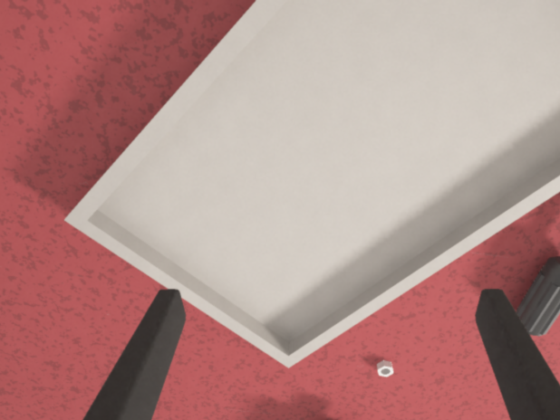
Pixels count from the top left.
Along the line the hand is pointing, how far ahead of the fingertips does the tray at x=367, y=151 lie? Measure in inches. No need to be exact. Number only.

4

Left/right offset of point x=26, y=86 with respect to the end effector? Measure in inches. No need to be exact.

left: 5

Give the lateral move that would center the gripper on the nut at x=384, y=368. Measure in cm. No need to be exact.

right: 4

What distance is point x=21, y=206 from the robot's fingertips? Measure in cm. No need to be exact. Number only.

19

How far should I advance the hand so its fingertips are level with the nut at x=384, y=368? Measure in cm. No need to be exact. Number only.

10

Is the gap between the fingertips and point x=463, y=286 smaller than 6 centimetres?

no

